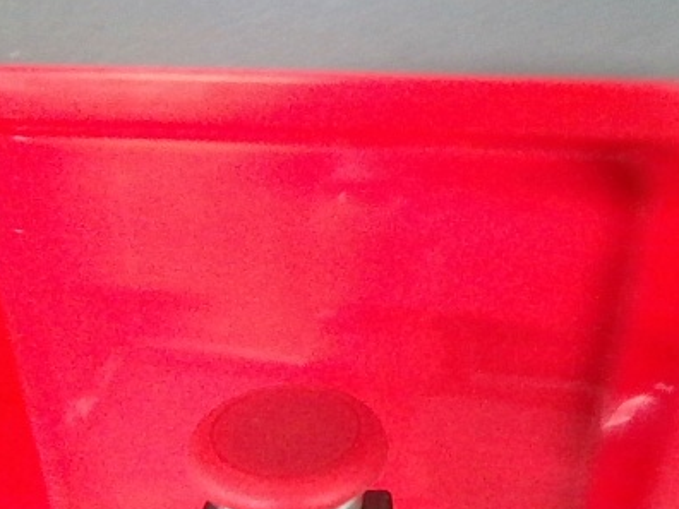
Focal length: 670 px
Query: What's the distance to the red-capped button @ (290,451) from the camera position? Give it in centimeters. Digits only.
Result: 12.9
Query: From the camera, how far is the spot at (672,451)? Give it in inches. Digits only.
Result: 7.7
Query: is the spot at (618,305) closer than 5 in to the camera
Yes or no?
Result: no
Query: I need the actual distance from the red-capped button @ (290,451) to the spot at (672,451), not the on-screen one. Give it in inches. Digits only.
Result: 5.1
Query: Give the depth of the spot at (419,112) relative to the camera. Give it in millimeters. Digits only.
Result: 173
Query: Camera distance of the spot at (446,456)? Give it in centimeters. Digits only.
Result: 23.9
